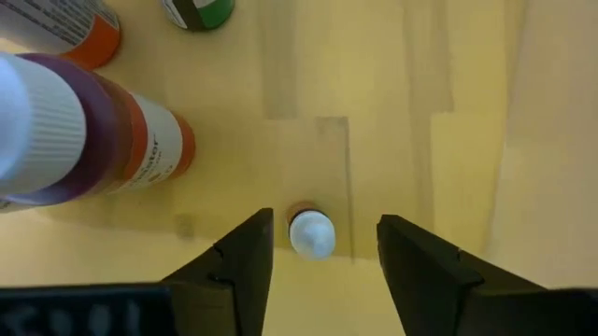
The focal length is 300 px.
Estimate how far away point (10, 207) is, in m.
0.094
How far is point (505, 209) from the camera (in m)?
0.165
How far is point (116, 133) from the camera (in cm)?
7.2
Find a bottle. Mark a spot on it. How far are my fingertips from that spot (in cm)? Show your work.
Where the fingertips would meet: pixel (329, 223), depth ≈ 11.0 cm
Bottle: pixel (200, 20), depth ≈ 14.0 cm
Ahead = object depth - fingertip depth = 14.0 - 11.0 = 3.0 cm
Right of the fingertips ≈ -5.7 cm
Down from the fingertips ≈ -8.9 cm
Distance = sqrt(ahead^2 + right^2 + down^2) = sqrt(3.0^2 + (-5.7)^2 + (-8.9)^2) = 11.0 cm
